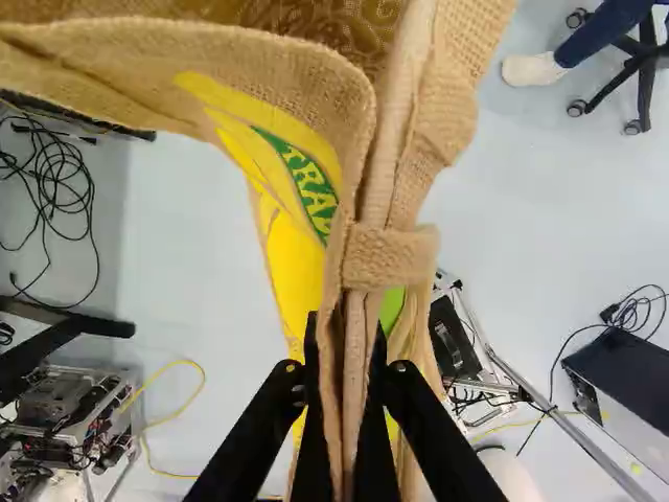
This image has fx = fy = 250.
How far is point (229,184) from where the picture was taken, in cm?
It's 105.0 cm away.
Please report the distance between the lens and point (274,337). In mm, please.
1264 mm.
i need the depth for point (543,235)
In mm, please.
Point (543,235) sits about 1242 mm away.
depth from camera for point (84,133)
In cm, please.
Point (84,133) sits about 92.2 cm away.
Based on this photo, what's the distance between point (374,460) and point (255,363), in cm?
It comes to 137.3 cm.
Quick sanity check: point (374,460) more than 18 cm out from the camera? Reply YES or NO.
NO.
